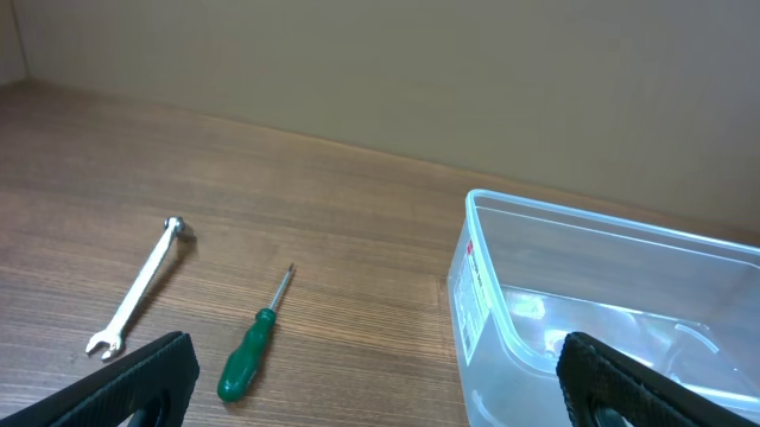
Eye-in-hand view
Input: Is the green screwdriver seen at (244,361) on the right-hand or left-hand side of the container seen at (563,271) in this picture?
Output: left
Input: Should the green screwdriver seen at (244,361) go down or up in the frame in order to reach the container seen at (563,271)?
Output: up
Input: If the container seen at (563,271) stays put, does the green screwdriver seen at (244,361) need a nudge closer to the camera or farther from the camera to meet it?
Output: farther
